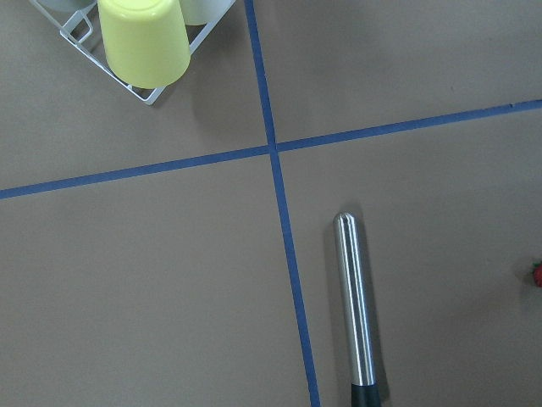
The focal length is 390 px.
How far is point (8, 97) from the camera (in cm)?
44.7
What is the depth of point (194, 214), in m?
0.430
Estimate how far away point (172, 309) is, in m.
0.424
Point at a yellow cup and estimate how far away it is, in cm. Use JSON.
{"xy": [144, 31], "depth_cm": 29.7}
